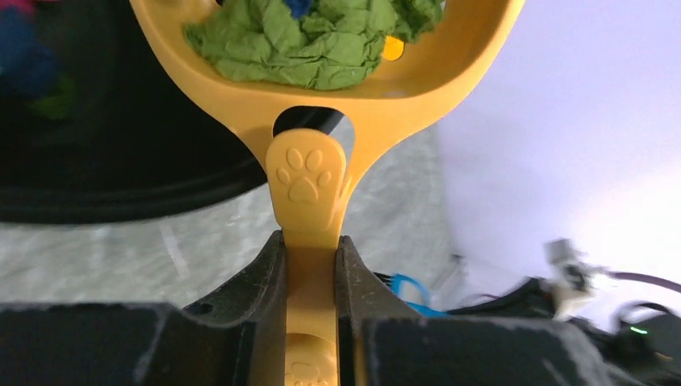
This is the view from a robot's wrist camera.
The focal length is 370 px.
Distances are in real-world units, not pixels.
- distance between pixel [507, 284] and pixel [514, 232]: 14 cm
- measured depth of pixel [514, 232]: 81 cm
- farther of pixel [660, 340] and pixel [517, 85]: Pixel [517, 85]
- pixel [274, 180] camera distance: 11 cm
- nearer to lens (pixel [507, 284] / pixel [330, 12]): Pixel [330, 12]
